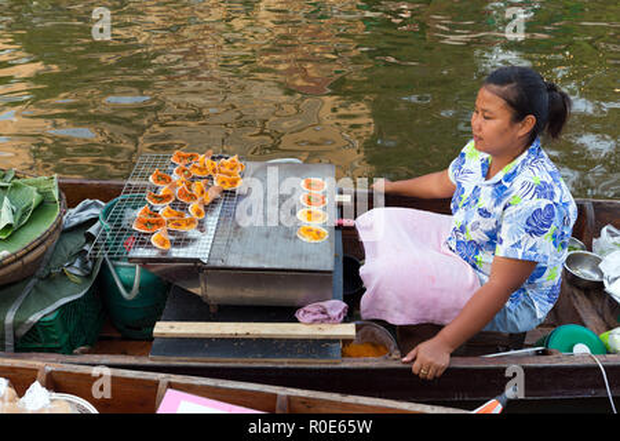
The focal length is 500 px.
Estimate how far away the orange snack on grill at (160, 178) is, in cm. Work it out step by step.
Endpoints: (149, 178), (172, 178)
Physical span ≈ 17.3 cm
Apparent span = 172 - 149 = 23 px
Distance = focal length · physical span / apparent span = 500 · 17.3 / 23 = 376.1 cm
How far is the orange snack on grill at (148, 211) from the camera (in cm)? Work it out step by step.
Endpoints: (137, 213), (159, 214)
Physical span ≈ 14.7 cm
Apparent span = √((159 - 137)² + (214 - 213)²) = 22 px
Distance = focal length · physical span / apparent span = 500 · 14.7 / 22 = 334.1 cm
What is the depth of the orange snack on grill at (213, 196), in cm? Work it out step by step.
Endpoints: (203, 202), (222, 188)
Physical span ≈ 16.5 cm
Apparent span = √((222 - 203)² + (202 - 188)²) = 24 px
Distance = focal length · physical span / apparent span = 500 · 16.5 / 24 = 343.8 cm
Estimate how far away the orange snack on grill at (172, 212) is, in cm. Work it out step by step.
Endpoints: (159, 214), (183, 211)
Physical span ≈ 15.9 cm
Apparent span = √((183 - 159)² + (214 - 211)²) = 24 px
Distance = focal length · physical span / apparent span = 500 · 15.9 / 24 = 331.2 cm
